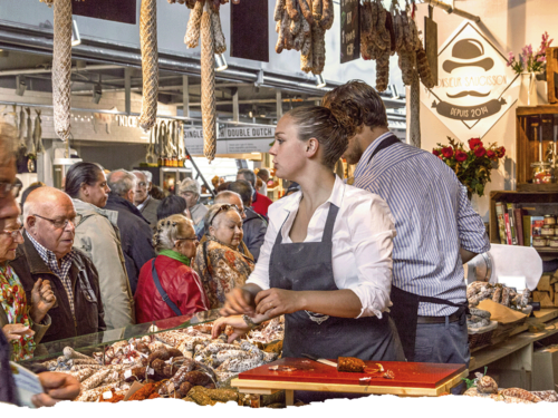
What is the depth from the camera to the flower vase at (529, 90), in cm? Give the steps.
Opposite edges: (528, 72), (528, 106)
Actual span parallel to the image plane ≈ 34.0 cm
Apparent span = 106 − 72 = 34 px
Focal length ≈ 650 px
Depth = focal length × actual span / apparent span = 650 × 34.0 / 34 = 650.0 cm
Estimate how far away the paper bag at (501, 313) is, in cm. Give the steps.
Opposite edges: (479, 301), (522, 319)
Actual span parallel to the image plane ≈ 33.6 cm
Apparent span = √((522 − 479)² + (319 − 301)²) = 47 px
Depth = focal length × actual span / apparent span = 650 × 33.6 / 47 = 464.7 cm
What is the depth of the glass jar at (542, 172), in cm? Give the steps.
Opposite edges: (532, 172), (553, 172)
Actual span parallel to the image plane ≈ 19.6 cm
Apparent span = 553 − 532 = 21 px
Depth = focal length × actual span / apparent span = 650 × 19.6 / 21 = 606.7 cm
